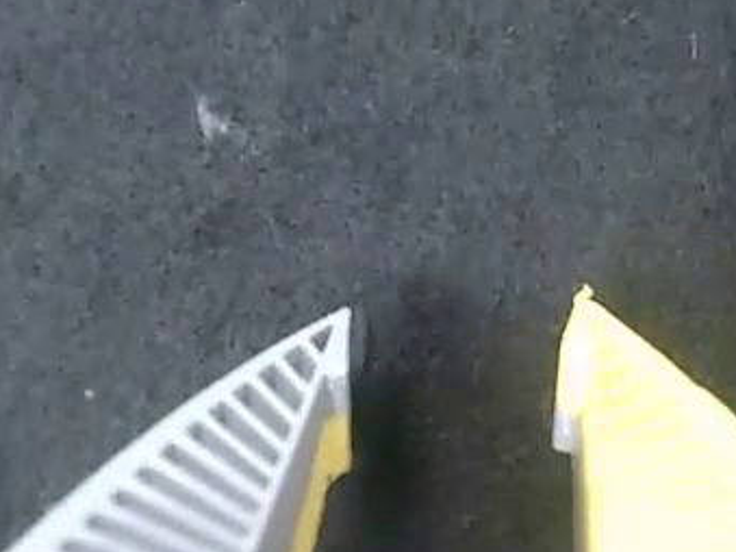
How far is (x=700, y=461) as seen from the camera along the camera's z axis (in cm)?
9.8

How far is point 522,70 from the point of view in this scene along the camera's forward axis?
0.140m

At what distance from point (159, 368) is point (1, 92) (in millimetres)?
45

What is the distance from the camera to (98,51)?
0.140m

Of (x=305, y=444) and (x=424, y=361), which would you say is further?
(x=424, y=361)

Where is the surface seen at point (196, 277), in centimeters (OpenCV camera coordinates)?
(-2.4, 0.0, 14.0)

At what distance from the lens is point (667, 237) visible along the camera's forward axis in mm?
140

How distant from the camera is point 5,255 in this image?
14.0 centimetres

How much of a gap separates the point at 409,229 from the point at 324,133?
1.8 centimetres

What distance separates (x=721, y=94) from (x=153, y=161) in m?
0.082

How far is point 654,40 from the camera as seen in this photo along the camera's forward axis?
0.139 metres

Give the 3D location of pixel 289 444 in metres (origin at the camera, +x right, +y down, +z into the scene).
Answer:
(-0.008, 0.017, 0.104)

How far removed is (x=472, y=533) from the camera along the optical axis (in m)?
0.141

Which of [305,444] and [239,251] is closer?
[305,444]

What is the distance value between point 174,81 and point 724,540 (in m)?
0.093

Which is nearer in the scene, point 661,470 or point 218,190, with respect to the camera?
point 661,470

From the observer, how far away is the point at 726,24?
13.9cm

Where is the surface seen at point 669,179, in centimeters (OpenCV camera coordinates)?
(4.3, -1.4, 14.0)

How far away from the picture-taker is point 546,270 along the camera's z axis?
14.0 centimetres

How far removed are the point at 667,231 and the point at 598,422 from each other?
0.045 metres

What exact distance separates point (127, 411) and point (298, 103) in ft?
0.157
